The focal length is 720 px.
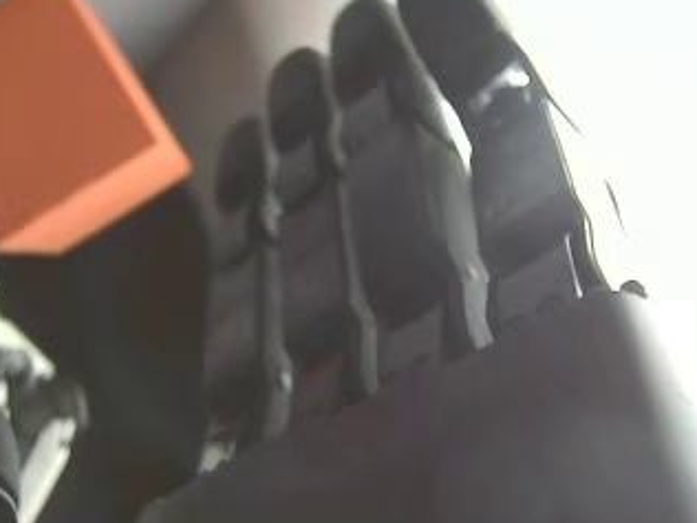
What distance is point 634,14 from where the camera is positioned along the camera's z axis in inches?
15.66

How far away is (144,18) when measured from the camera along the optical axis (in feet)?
1.52

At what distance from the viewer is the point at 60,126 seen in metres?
0.36

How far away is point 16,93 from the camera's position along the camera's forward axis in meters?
0.35

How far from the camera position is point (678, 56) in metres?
0.40
